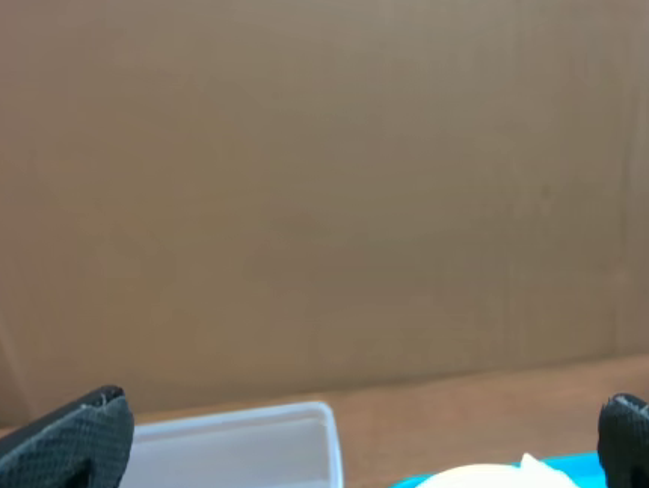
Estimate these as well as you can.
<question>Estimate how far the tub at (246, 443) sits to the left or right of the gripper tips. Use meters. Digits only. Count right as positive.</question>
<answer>-0.113</answer>
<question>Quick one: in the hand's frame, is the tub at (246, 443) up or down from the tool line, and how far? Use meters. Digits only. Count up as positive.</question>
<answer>-0.298</answer>
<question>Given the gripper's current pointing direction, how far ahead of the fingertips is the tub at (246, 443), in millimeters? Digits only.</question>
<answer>255</answer>
